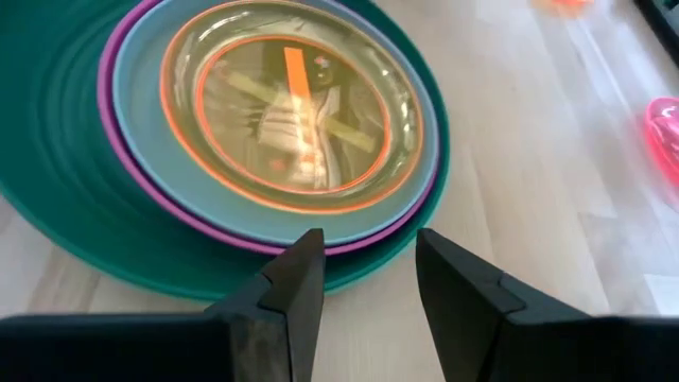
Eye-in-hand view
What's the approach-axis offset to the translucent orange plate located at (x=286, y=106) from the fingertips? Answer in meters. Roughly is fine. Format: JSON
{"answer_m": 0.12}

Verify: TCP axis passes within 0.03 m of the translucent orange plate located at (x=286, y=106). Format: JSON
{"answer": false}

